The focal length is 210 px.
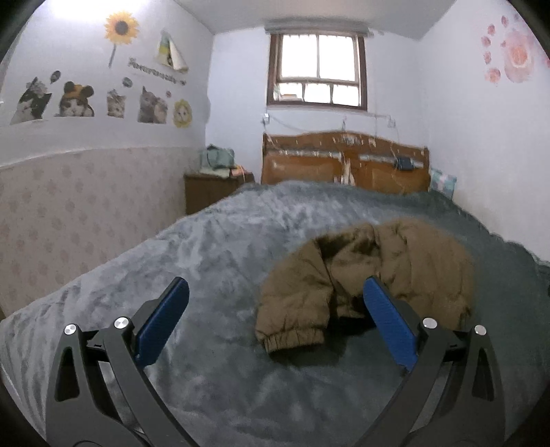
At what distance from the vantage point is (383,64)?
5.622 feet

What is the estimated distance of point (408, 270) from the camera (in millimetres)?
296

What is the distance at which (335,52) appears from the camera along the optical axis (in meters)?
1.88

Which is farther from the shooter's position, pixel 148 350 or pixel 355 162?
pixel 355 162

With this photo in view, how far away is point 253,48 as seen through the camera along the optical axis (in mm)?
1946

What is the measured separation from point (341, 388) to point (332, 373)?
32mm

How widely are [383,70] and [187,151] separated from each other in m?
2.46

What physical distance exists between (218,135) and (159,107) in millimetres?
946

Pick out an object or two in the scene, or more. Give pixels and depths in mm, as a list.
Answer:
- grey blanket [213, 261]: 590 mm

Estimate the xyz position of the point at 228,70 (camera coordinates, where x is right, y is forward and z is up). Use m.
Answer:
(-0.581, 2.085, 1.860)

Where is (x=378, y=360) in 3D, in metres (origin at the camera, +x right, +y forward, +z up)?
(0.181, 0.270, -0.244)

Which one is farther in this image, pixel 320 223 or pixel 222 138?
pixel 222 138

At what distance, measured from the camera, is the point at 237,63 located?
2041mm

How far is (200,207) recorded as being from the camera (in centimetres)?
210.8

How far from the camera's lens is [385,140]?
1937mm

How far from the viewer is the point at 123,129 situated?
1.14 metres

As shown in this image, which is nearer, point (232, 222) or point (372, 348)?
point (372, 348)

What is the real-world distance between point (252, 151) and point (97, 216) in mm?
1759
